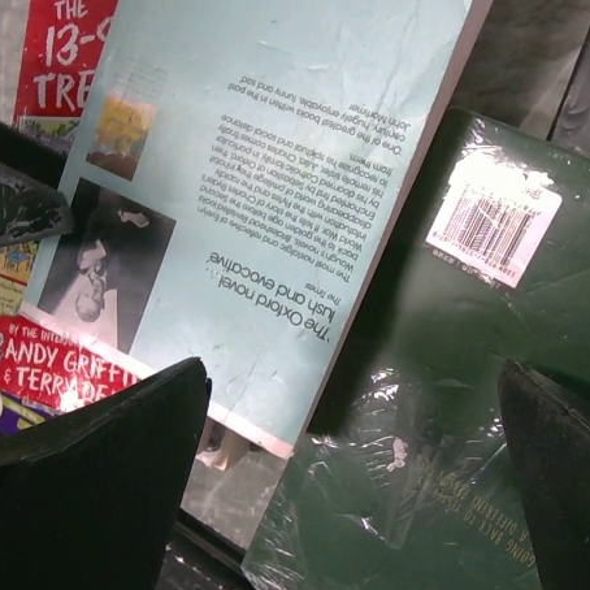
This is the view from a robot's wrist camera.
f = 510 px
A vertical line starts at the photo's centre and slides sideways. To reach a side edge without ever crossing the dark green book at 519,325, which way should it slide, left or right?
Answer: Left
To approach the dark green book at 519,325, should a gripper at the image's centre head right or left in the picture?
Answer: Right
